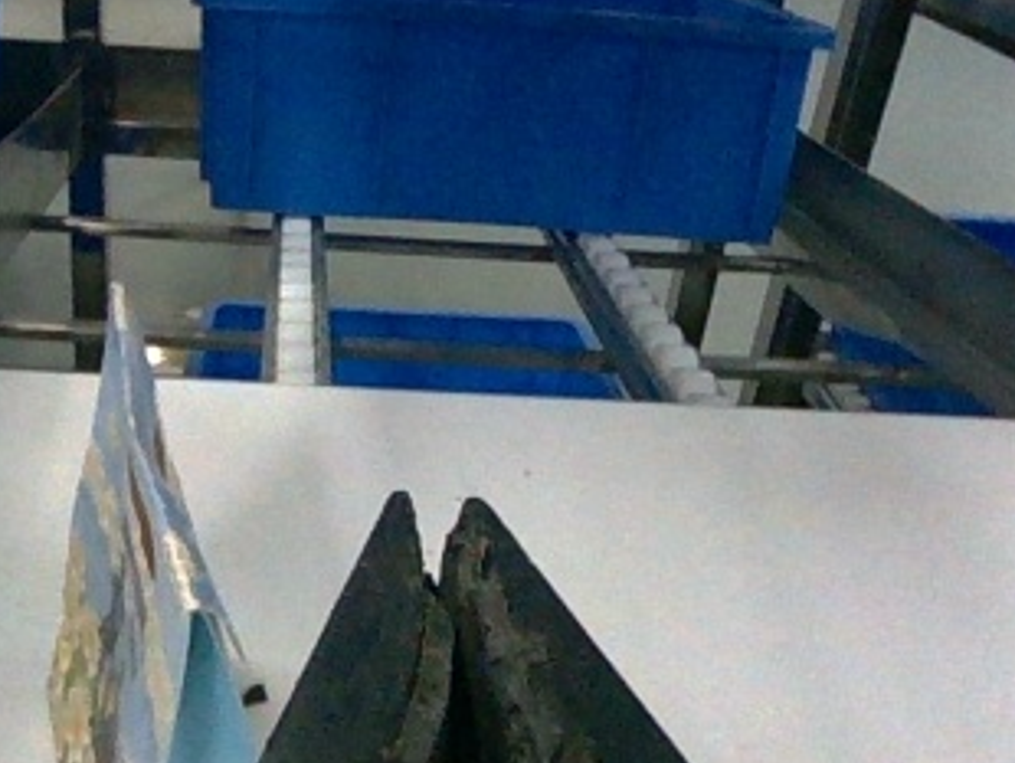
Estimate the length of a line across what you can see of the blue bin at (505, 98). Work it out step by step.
Real span ≈ 44.0 cm
Edges: (205, 79), (796, 117)
Apparent span = √((796 - 205)² + (117 - 79)²) = 592 px
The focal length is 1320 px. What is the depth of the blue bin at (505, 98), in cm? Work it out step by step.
Distance from the camera = focal length × real span / apparent span = 1320 × 44.0 / 592 = 98.1 cm
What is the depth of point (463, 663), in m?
0.09
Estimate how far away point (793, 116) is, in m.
0.98
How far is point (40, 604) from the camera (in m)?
0.46
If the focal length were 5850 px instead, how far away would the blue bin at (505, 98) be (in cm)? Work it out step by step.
Distance from the camera = focal length × real span / apparent span = 5850 × 44.0 / 592 = 434.8 cm
